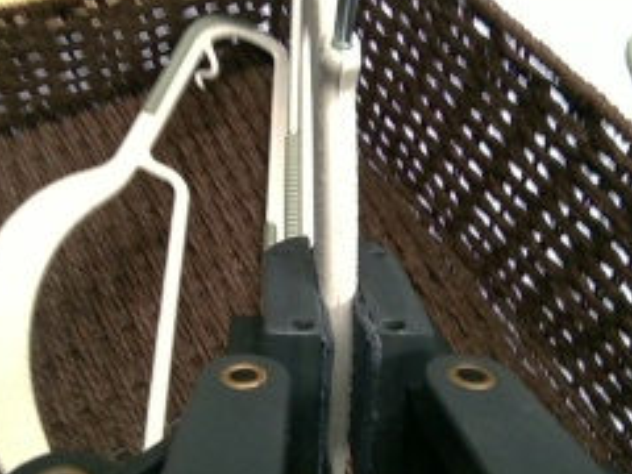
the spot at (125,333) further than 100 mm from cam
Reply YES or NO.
YES
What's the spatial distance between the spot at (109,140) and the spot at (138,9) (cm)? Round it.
Just about 7 cm.
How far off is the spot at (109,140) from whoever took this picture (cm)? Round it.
It's about 30 cm away.
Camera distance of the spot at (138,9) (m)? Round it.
I'd estimate 0.29 m.
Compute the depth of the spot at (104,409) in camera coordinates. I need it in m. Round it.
The depth is 0.23 m.
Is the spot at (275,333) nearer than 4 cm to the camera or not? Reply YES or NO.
NO
